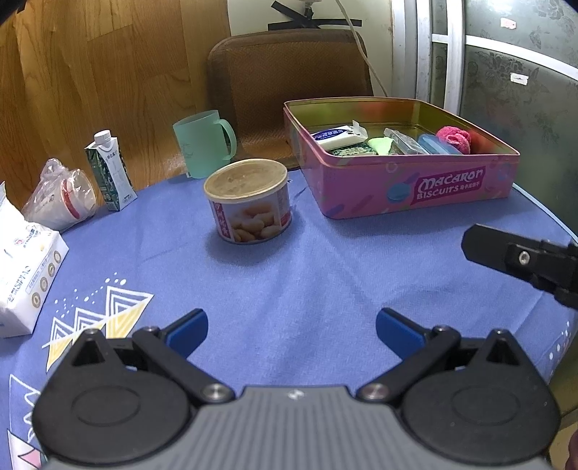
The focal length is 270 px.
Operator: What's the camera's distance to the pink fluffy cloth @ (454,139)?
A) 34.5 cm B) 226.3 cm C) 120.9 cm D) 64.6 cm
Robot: A
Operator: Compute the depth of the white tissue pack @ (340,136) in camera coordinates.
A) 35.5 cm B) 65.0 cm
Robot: A
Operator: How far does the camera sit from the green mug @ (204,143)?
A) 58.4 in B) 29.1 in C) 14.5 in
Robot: C
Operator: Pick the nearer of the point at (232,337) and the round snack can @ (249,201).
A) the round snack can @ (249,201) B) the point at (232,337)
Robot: B
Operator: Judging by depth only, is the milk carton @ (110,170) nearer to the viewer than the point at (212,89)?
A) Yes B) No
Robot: A
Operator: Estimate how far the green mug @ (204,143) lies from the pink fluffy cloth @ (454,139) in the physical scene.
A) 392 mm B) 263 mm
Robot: A
